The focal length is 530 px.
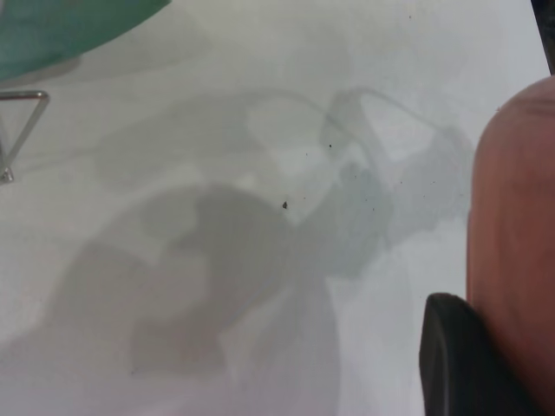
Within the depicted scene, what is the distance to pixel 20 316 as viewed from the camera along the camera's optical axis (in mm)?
232

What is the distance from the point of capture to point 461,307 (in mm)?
119

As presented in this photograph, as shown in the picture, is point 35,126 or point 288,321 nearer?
point 35,126

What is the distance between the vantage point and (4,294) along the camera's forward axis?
0.229 meters

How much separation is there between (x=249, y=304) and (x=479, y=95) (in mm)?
350

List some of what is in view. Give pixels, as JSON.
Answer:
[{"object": "plate", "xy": [516, 217]}]

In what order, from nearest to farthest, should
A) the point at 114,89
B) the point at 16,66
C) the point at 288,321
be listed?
the point at 16,66
the point at 114,89
the point at 288,321

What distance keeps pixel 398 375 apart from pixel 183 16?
0.918 ft

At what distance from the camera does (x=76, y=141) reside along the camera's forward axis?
0.260 meters

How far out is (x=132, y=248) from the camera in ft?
0.883

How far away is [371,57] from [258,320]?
0.236 meters

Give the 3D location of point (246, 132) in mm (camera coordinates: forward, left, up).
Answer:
(331, 23, 51)

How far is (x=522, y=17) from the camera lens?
63.2cm

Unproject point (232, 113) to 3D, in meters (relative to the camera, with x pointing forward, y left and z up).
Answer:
(0.326, 0.031, 0.062)

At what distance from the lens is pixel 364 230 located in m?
0.385

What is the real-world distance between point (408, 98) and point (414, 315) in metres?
0.180

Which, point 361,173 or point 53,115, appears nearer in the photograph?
point 53,115

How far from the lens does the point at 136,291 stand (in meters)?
0.267
